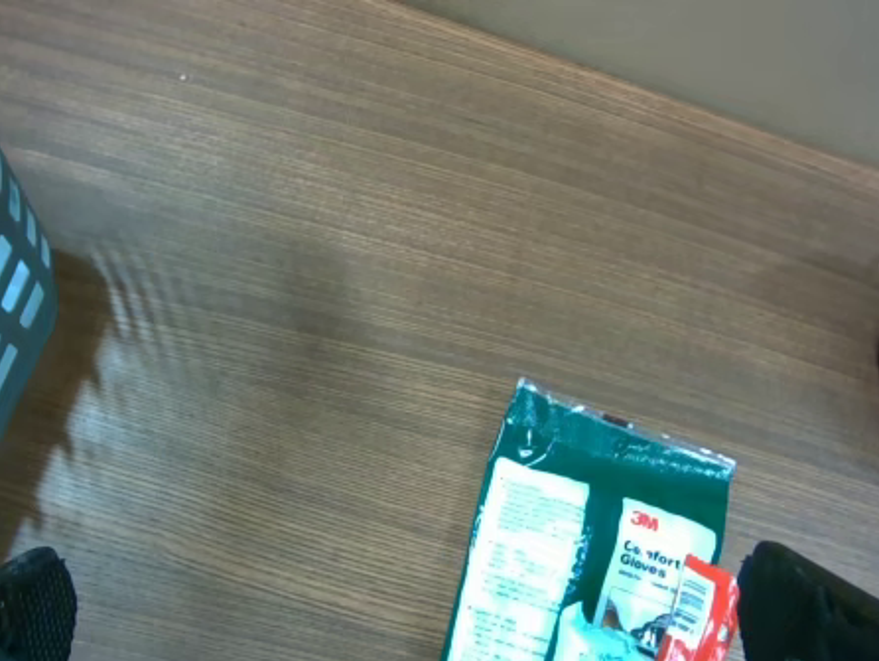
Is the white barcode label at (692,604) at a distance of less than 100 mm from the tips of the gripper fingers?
No.
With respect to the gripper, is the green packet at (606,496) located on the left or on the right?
Right.
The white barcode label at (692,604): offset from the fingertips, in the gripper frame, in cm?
Right: 15.1 cm, down: 19.2 cm, forward: 17.3 cm.
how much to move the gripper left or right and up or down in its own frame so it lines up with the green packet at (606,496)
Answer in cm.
Right: 10.7 cm, down: 14.7 cm.
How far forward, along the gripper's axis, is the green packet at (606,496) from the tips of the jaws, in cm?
20.5 cm.
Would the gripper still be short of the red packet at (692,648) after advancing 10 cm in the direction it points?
Yes.
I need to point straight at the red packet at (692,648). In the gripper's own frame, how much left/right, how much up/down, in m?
Right: 0.148 m, down: 0.207 m.
